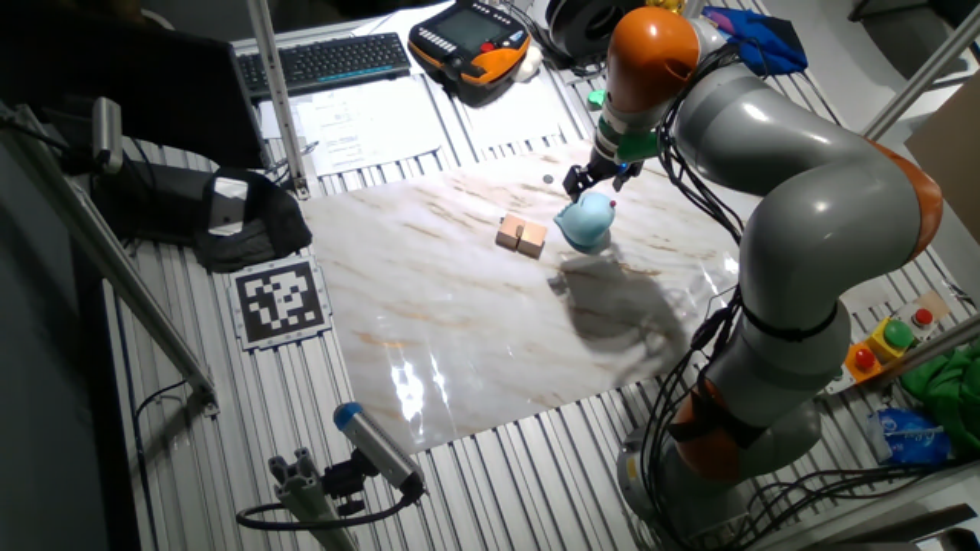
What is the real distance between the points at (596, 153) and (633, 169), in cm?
13.1
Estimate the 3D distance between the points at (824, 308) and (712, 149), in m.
0.230
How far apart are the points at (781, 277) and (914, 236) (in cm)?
13.9
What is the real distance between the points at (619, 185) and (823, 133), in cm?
55.1
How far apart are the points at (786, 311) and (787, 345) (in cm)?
7.1
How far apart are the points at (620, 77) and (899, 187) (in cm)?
42.4
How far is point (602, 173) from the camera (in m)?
1.250
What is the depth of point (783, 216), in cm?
71.6
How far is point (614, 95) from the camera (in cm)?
105.5
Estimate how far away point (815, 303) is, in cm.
74.6
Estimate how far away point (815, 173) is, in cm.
74.3
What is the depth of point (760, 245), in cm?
73.4
